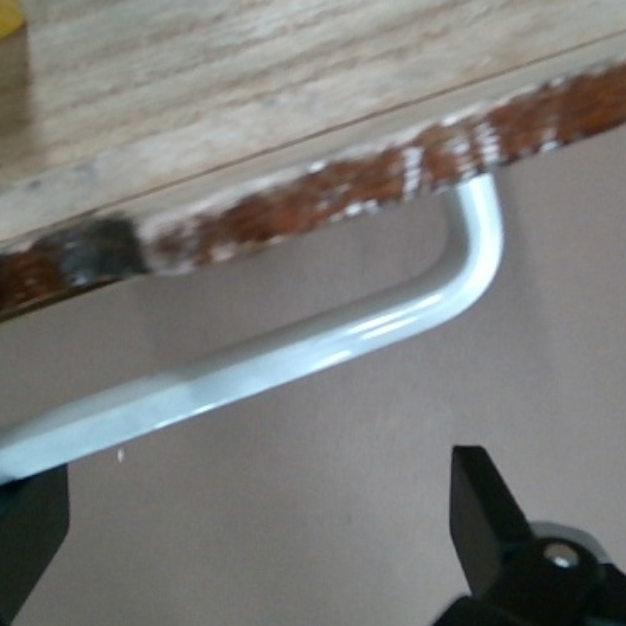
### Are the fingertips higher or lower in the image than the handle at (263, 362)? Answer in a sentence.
In the image, the fingertips appear lower than the handle at (263, 362).

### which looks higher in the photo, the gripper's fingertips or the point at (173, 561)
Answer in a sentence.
The gripper's fingertips are higher in the photo.

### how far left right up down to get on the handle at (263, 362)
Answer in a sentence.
To aim the arm at the handle at (263, 362), jog it 0 cm to the right and 4 cm up.

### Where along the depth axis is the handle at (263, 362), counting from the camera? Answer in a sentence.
Along the camera's viewing axis, the handle at (263, 362) is 13 cm out.

